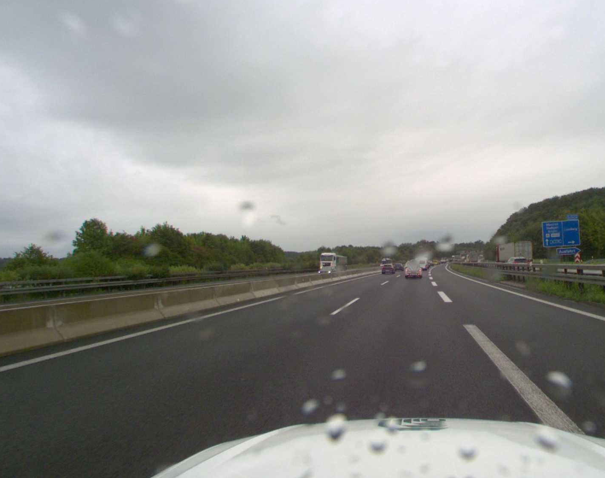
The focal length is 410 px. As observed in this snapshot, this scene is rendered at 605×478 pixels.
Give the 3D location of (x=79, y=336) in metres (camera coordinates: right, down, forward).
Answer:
(-4.65, 2.16, 10.50)

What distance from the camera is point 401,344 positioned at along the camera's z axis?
24.8 feet

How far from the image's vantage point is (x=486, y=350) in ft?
20.9

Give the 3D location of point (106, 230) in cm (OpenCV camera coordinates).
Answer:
(-3357, -114, 8635)

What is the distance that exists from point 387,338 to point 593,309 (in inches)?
292

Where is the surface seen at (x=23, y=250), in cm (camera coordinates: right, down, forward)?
(-3888, 194, 7272)

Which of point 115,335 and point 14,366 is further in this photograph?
point 115,335

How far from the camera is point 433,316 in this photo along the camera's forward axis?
11.1 meters

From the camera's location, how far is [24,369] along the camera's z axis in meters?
7.62

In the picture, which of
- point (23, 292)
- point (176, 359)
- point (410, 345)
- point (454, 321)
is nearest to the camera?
point (410, 345)

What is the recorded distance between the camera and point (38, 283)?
30.4 m

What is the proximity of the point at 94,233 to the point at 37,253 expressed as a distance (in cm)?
1203

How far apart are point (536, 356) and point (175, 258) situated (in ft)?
284

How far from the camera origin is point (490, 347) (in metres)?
6.78

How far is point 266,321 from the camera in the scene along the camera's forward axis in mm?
11857

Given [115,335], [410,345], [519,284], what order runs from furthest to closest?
[519,284]
[115,335]
[410,345]

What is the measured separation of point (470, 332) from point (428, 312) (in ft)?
12.8

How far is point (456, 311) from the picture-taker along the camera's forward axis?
40.2ft

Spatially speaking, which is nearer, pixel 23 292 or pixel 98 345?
pixel 98 345

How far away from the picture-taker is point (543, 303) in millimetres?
12865

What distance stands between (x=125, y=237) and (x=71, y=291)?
57103mm

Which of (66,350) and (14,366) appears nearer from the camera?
(14,366)

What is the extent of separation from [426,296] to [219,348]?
11967 millimetres
